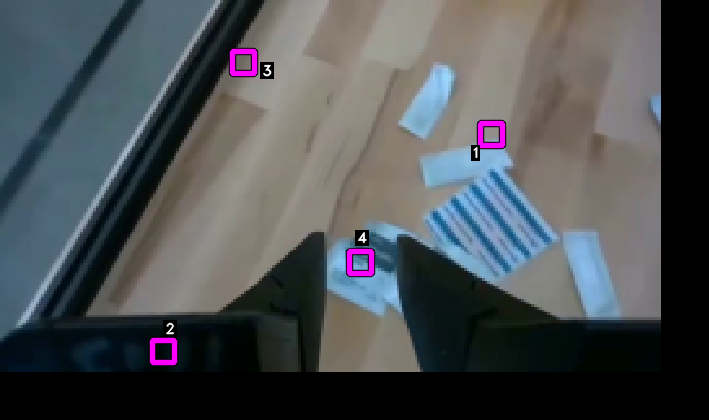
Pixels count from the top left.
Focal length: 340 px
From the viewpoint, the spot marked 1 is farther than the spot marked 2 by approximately 0.199 meters.
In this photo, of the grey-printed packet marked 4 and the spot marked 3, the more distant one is the spot marked 3.
